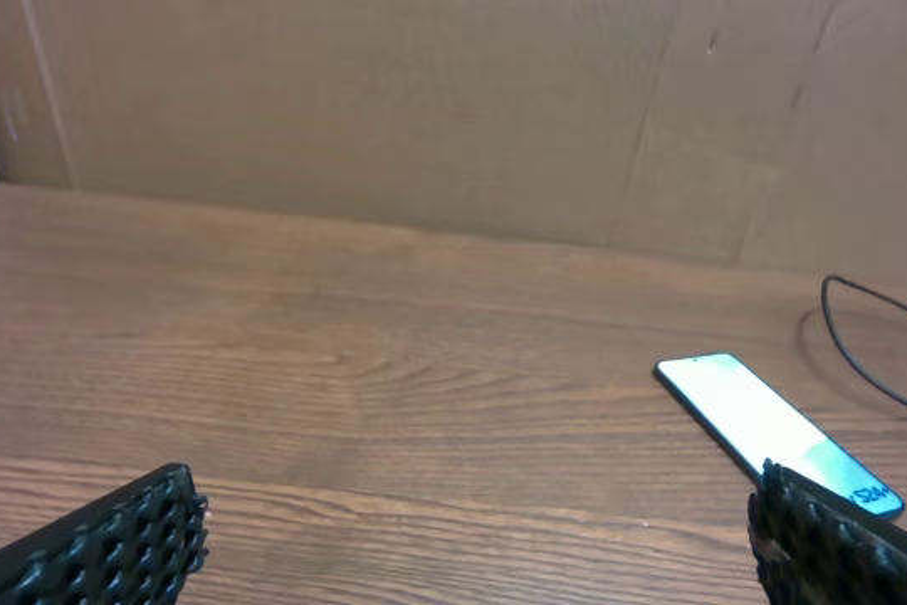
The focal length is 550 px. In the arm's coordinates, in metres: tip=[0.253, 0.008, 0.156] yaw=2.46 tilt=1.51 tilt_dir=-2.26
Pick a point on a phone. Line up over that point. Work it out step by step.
Phone: pixel (748, 417)
Where the gripper would land: below the image
Error right in the image ≈ 0.219 m
Error up in the image ≈ 0.224 m
Image right, in the arm's axes = (cos(yaw), sin(yaw)) = (cos(2.46), sin(2.46)) = (-0.777, 0.630)
Image up, in the arm's axes = (-sin(yaw), cos(yaw)) = (-0.630, -0.777)
Move = error right × image right + error up × image up = 0.219 × (-0.777, 0.630) + 0.224 × (-0.630, -0.777) = (-0.311, -0.036) m
Goal = tip + move = (0.253, 0.008) + (-0.311, -0.036) = (-0.058, -0.028) m
Length of the move = √((-0.311)² + (-0.036)²) = 0.313 m
Lined up already (within 0.02 m)? 0.313 ≥ 0.02, so no
